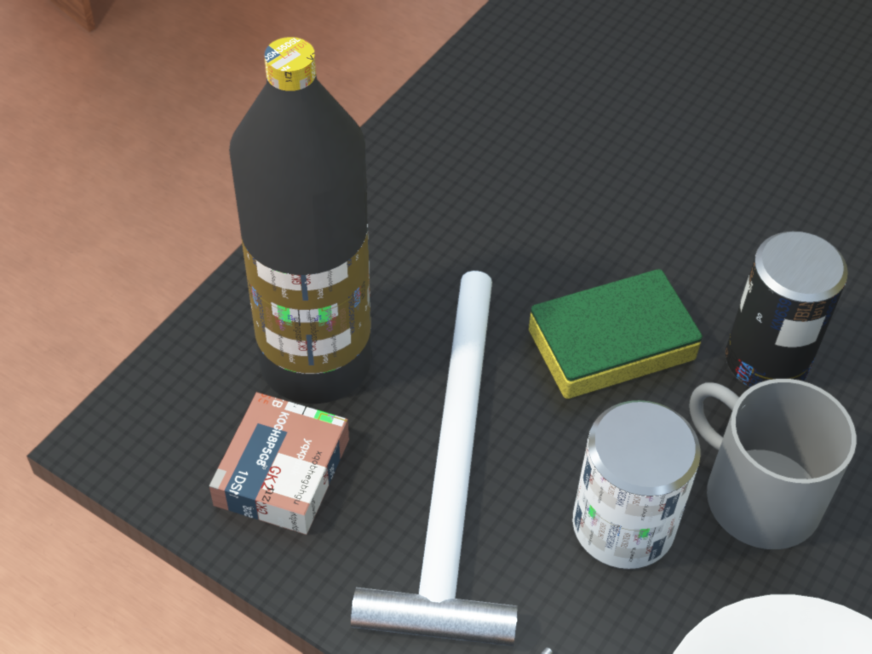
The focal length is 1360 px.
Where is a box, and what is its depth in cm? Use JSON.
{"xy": [280, 463], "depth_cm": 97.3}
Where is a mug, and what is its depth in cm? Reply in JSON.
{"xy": [783, 445], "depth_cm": 100.8}
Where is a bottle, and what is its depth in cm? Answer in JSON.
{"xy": [304, 231], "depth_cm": 88.2}
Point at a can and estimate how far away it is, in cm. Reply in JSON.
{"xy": [634, 483], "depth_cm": 87.6}
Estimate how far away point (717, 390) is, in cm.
95.9
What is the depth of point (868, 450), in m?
1.025
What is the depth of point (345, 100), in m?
2.276
